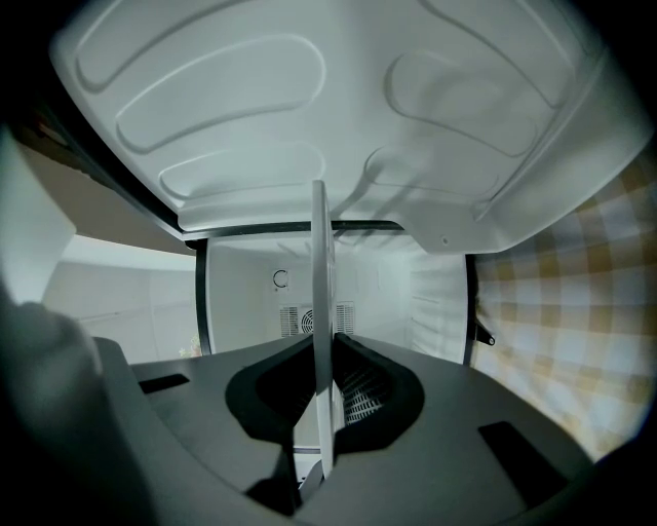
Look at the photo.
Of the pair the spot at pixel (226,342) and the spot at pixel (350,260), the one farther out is the spot at pixel (350,260).
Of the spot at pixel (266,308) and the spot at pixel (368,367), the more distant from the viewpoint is the spot at pixel (266,308).
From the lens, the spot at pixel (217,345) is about 187 millimeters away.
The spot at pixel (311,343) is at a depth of 87 millimeters.
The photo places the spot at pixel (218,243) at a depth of 207 millimeters.
